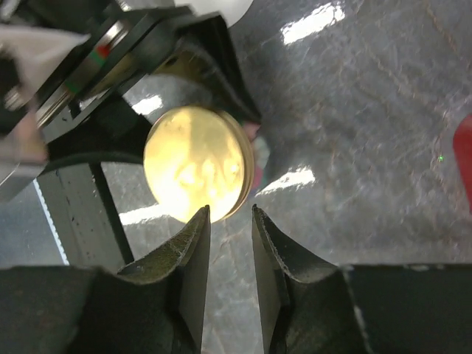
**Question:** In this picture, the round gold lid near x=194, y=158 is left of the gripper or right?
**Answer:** Left, no doubt.

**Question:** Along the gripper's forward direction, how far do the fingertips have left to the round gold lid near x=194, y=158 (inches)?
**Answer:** Something like 2.1 inches.

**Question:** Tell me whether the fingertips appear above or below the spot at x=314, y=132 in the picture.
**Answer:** In the picture, the fingertips are below the spot at x=314, y=132.

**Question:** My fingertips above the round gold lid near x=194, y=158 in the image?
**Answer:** No.

